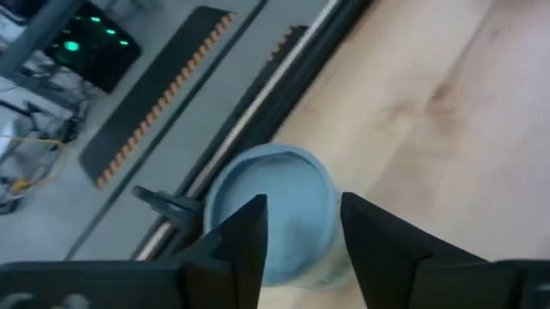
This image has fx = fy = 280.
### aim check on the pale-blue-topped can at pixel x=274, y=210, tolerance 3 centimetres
Yes

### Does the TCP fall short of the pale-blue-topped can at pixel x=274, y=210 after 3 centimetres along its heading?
No

